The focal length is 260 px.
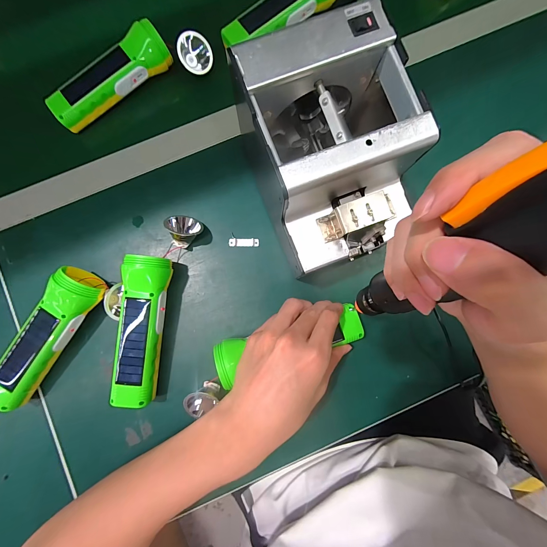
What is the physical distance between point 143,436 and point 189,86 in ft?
1.58

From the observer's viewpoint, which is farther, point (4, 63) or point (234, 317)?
point (4, 63)

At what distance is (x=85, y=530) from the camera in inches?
8.74

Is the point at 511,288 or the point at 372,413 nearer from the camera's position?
the point at 511,288

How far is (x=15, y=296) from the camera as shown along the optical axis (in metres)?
0.33

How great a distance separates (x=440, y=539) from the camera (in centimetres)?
26.0

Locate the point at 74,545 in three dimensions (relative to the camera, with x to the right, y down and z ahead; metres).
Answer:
(-0.165, 0.225, 0.218)

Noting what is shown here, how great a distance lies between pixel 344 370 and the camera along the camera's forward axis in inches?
12.59

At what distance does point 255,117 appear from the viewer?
197 millimetres

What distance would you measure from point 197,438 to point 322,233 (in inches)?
8.65

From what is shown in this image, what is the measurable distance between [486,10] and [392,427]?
68.3cm

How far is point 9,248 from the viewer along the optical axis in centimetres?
33.2

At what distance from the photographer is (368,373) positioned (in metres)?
0.32

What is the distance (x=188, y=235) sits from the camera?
1.023ft

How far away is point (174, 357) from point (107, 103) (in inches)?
13.25

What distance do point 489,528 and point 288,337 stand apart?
27.2cm

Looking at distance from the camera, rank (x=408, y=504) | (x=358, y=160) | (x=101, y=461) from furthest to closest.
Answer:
(x=101, y=461), (x=408, y=504), (x=358, y=160)

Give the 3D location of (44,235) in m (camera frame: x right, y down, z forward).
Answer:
(-0.287, -0.048, 0.330)

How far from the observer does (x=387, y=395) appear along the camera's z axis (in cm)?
31.7

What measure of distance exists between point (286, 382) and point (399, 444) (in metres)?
0.24

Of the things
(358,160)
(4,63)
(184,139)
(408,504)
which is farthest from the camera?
(4,63)

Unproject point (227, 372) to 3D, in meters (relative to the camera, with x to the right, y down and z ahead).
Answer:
(-0.046, 0.101, 0.269)
